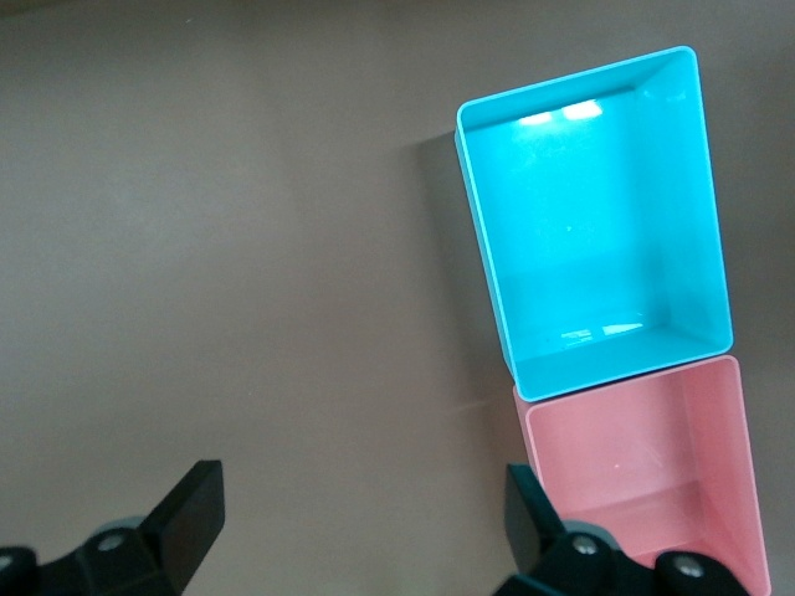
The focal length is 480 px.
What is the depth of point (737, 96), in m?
0.57
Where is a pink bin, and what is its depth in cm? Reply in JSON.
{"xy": [641, 458], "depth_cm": 64.5}
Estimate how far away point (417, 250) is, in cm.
59.1
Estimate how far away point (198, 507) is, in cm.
13.1
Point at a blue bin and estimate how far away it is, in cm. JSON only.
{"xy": [586, 164], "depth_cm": 57.6}
